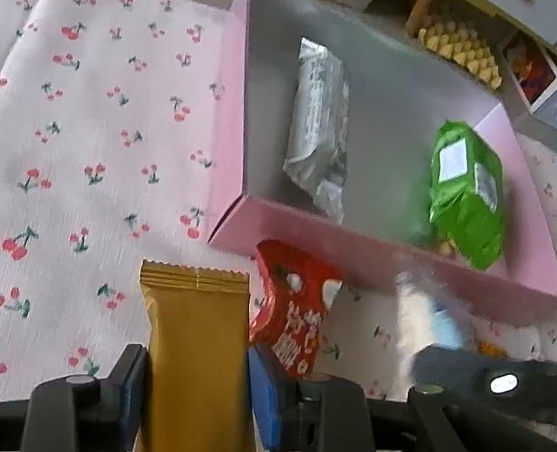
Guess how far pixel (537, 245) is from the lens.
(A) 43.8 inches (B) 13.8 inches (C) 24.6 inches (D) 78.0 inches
(B) 13.8 inches
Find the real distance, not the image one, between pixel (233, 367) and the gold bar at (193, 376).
0.5 inches
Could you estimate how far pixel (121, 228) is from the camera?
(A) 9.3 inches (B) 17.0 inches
(A) 9.3 inches
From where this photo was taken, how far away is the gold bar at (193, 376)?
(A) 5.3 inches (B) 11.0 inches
(A) 5.3 inches
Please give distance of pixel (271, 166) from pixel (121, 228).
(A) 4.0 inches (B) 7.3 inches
(A) 4.0 inches
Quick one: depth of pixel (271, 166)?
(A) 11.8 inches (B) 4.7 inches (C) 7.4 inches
(A) 11.8 inches
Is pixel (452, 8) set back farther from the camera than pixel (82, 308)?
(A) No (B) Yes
(B) Yes
